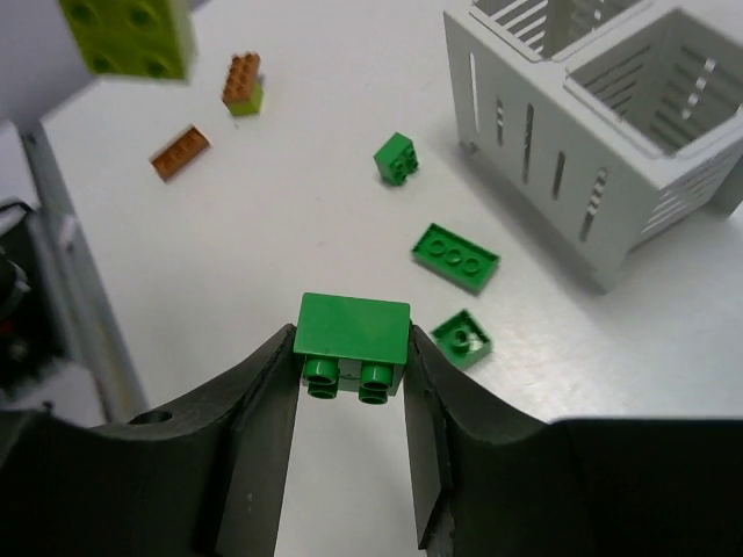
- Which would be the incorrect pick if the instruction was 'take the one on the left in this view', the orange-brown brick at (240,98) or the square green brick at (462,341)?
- the square green brick
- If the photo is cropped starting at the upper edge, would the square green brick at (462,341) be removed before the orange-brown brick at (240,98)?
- no
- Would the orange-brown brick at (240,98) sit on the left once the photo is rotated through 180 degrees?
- no
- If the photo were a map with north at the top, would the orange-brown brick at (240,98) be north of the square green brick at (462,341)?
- yes
